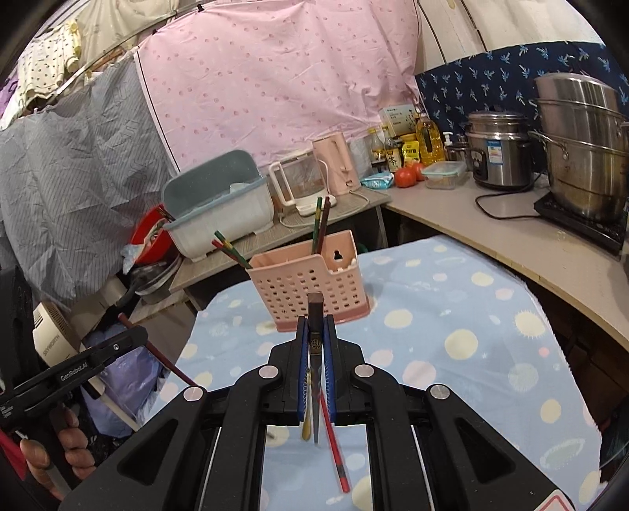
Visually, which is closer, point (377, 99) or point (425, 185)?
point (425, 185)

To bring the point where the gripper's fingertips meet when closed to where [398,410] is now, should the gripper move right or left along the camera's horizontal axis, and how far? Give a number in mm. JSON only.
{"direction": "right", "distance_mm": 22}

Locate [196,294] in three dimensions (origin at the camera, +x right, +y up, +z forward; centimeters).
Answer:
(-42.7, -10.7, 79.2)

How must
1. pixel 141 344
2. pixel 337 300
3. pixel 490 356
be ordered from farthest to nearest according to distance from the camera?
pixel 337 300
pixel 490 356
pixel 141 344

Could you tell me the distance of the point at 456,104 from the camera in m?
0.83

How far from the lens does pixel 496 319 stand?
0.30 metres

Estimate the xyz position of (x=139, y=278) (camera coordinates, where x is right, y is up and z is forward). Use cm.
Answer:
(-66.4, -5.1, 74.2)

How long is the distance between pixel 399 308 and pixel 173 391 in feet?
1.53

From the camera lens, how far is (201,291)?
0.82 meters

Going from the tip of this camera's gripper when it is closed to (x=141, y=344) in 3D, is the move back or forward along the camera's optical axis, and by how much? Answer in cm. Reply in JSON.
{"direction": "forward", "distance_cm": 4.2}

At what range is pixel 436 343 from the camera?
12.63 inches

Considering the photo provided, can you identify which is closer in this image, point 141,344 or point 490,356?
point 141,344

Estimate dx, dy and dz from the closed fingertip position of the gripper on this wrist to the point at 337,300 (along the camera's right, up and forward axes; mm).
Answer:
(35, -26, 287)

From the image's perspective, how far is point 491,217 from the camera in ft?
1.64

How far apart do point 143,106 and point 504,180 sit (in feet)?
4.61

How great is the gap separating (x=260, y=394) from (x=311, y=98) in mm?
1142

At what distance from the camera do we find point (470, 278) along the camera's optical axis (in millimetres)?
409

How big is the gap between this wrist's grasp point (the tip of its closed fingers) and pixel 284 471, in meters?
0.24

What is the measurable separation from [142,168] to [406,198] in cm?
108.7

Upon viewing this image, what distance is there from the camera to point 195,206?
0.93m

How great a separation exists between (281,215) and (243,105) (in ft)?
1.70

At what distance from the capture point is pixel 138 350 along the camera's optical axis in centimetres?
82.8

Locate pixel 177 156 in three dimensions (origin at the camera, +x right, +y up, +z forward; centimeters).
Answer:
(-59.2, 46.2, 84.4)

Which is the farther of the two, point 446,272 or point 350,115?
point 350,115

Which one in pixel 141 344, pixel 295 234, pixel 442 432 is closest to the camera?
pixel 442 432

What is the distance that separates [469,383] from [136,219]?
1305 mm

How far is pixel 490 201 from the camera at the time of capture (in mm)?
574
